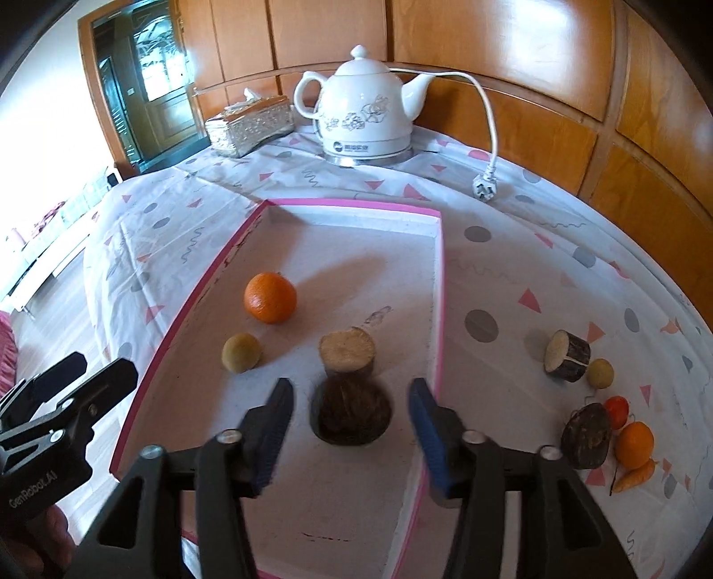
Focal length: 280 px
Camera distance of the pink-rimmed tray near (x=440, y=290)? I'd estimate 18.4 cm.
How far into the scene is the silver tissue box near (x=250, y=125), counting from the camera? I'd estimate 44.4 cm.
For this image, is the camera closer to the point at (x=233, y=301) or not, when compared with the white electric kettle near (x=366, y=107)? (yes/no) yes
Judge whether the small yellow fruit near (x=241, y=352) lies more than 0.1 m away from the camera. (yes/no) yes
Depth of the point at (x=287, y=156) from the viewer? Somewhere near 42.6 cm.
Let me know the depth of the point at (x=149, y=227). About 34.0 cm from the camera.
